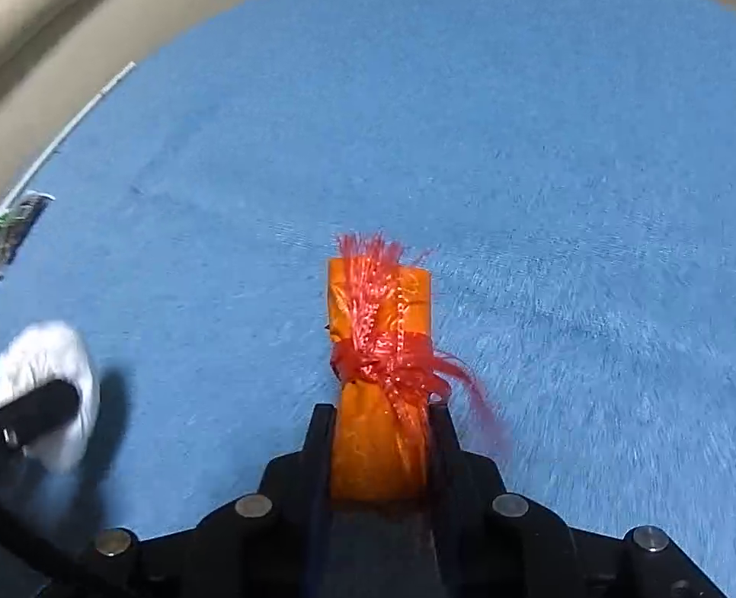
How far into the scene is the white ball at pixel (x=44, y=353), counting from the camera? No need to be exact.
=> approximately 167 millimetres
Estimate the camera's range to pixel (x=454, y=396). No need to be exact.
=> approximately 165 millimetres
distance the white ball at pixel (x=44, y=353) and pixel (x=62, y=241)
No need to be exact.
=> approximately 201 millimetres
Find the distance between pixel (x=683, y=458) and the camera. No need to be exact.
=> approximately 125 millimetres
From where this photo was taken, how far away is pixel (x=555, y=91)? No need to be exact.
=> approximately 241 millimetres
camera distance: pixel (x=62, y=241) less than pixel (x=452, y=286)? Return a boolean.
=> false
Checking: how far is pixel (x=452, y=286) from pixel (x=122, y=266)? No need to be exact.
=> approximately 209 millimetres
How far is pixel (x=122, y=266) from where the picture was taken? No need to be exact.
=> approximately 271 millimetres
